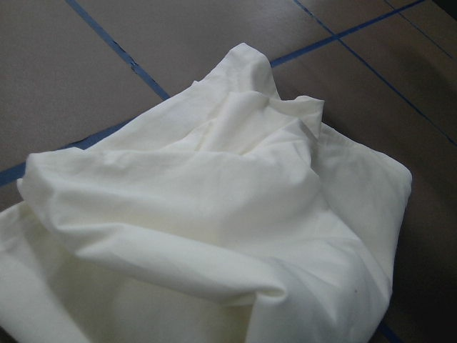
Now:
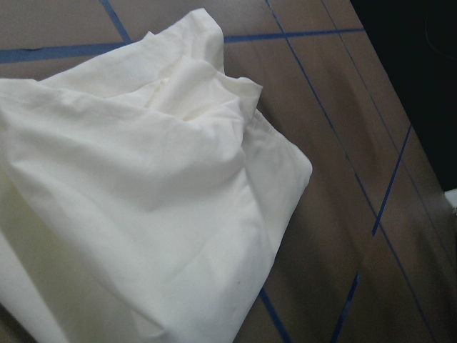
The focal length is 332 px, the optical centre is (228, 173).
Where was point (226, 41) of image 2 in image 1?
[273, 65]
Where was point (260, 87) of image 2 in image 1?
[322, 101]
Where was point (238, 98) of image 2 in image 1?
[297, 118]
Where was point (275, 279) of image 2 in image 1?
[399, 313]
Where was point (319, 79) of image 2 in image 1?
[390, 68]
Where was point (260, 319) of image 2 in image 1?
out of view
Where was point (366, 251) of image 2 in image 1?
out of view
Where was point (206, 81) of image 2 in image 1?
[258, 113]
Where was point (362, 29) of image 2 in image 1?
out of view
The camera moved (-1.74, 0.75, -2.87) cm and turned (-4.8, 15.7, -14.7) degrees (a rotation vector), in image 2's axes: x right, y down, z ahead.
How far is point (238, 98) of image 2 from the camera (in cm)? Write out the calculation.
In image 1: (297, 118)
Lens distortion: small
With the camera's turn undone = (297, 118) rotated by (4.8, -15.7, 14.7) degrees = (221, 99)
Parallax in x = 221 - 238 = -17 px
Pixels from centre = 221 - 228 = -7 px
Depth = (focal length * move right - pixels from centre * move ahead) / parallax = (332 * (-1.74) - (-7) * (-2.87)) / (-17) = (-577.68 - 20.09) / (-17) = -597.77 / (-17) = 35.2 cm
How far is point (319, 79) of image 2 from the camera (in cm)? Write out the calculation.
In image 1: (390, 68)
Lens distortion: small
With the camera's turn undone = (390, 68) rotated by (4.8, -15.7, 14.7) degrees = (314, 79)
Parallax in x = 314 - 319 = -5 px, too small to triangulate
Estimated depth ~ 68.7 cm
